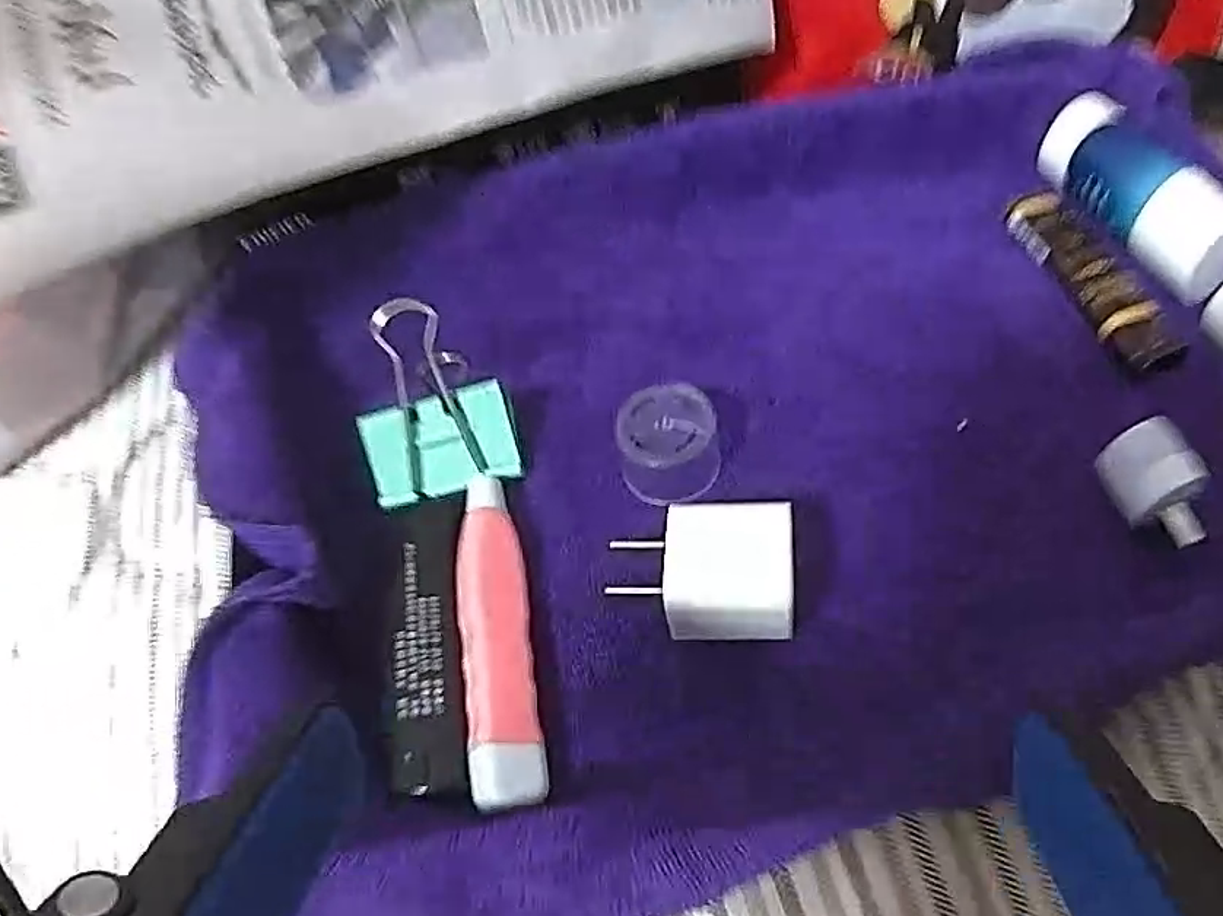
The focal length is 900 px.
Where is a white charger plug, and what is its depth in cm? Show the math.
Pixel: (721, 572)
Edges: (699, 505), (699, 639)
Size in pixels = 639 − 505 = 134 px
True size ≈ 3.0 cm
Depth = focal length × true size / size in pixels = 900 × 3.0 / 134 = 20.1 cm
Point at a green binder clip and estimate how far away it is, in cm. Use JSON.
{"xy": [441, 445], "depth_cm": 23.7}
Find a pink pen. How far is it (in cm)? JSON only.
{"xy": [499, 649], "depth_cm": 19.9}
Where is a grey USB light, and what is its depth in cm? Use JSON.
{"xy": [1152, 482], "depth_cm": 20.5}
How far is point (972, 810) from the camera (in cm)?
18.5
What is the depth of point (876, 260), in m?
0.282
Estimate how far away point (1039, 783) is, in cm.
10.1
